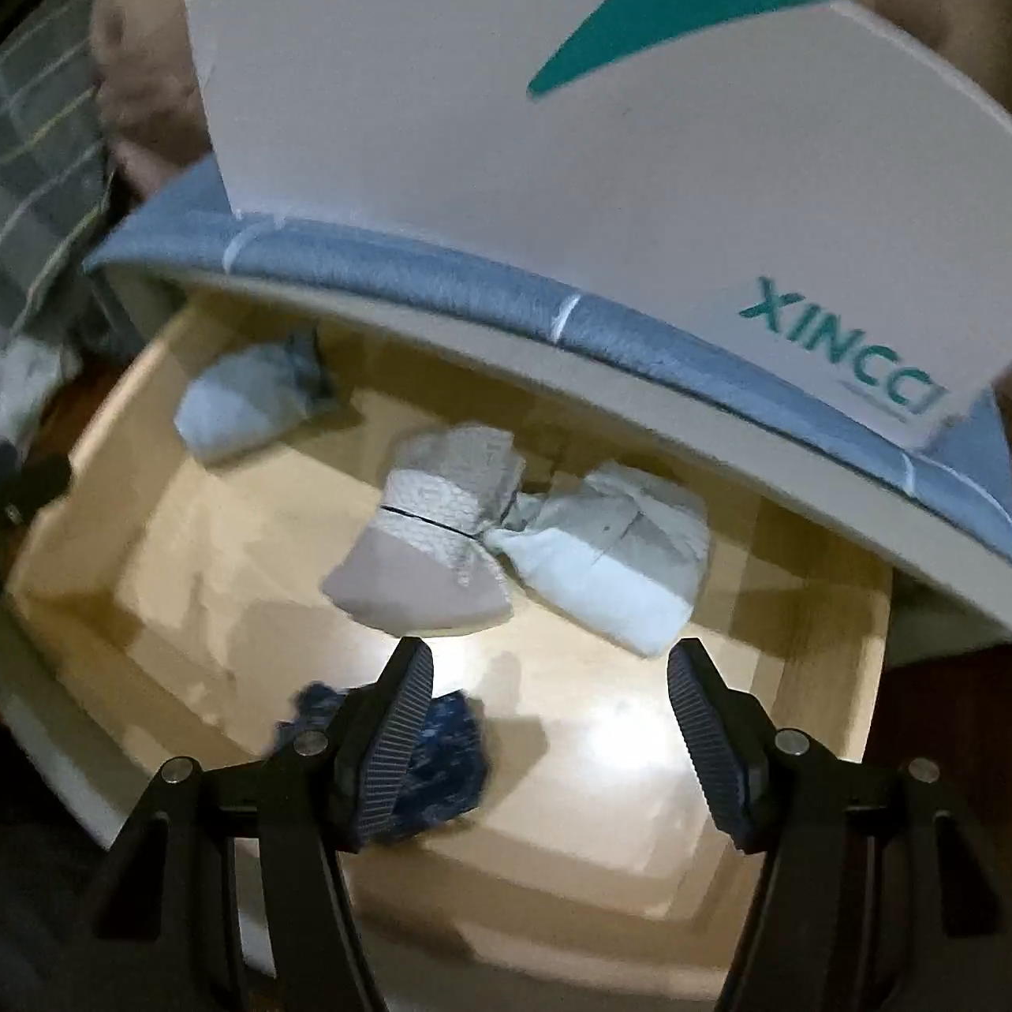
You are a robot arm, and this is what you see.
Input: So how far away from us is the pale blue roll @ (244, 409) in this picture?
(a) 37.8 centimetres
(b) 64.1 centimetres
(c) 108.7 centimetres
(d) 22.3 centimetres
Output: d
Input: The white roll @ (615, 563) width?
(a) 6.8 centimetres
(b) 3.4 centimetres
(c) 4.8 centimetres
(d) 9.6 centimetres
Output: d
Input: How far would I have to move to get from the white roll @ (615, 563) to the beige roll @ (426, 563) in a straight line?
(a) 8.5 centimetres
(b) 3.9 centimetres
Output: a
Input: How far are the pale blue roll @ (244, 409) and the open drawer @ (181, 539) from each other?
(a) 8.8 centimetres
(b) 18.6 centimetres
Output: a
